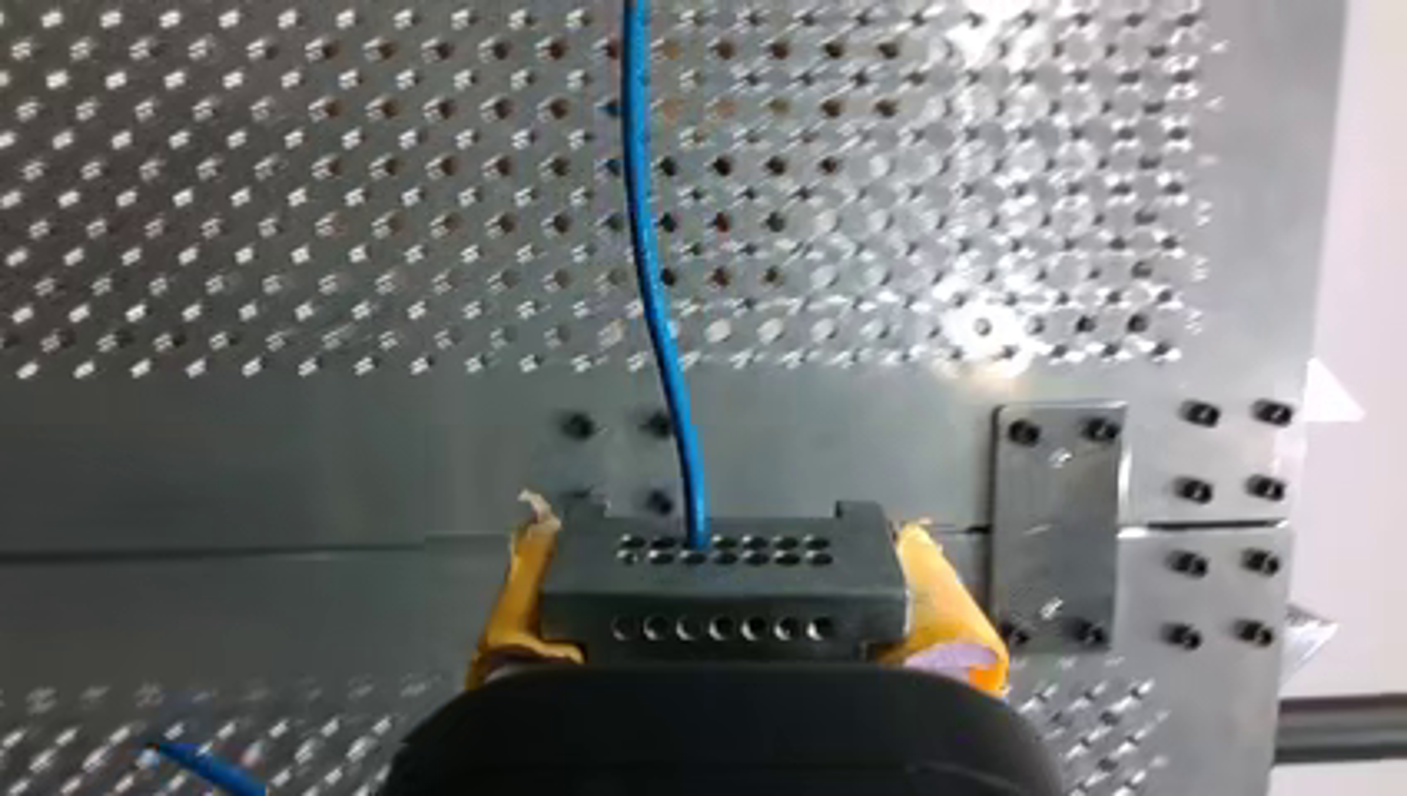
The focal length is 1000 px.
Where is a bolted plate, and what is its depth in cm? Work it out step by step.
Position in the image: (1060, 512)
Edge pixels: (1046, 650), (1059, 401)
Apparent size = √((1059 - 1046)² + (650 - 401)²) = 249 px
True size ≈ 10.0 cm
Distance = focal length × true size / apparent size = 1000 × 10.0 / 249 = 40.2 cm
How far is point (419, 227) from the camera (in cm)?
36.3
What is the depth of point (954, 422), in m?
0.386
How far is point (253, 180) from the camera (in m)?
0.356
